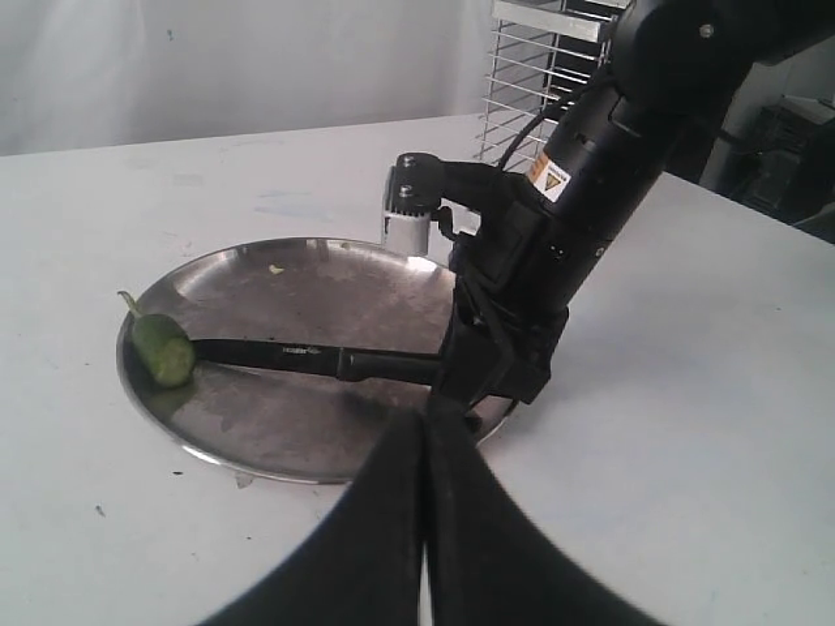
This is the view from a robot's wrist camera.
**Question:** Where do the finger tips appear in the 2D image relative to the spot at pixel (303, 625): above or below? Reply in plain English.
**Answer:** The finger tips appear above the spot at pixel (303, 625) in the 2D image.

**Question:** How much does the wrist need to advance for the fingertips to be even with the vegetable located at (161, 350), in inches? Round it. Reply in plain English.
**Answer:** The gripper's remaining advance to be level with the vegetable located at (161, 350) is 10 inches.

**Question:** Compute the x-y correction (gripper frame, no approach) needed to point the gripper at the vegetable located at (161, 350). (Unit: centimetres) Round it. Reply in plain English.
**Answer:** The in-plane displacement from the gripper axis to the vegetable located at (161, 350) amounts to 15 centimetres to the left and 10 centimetres down.

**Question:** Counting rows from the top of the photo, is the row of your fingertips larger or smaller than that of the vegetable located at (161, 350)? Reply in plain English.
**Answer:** The row number is larger for the fingertips.

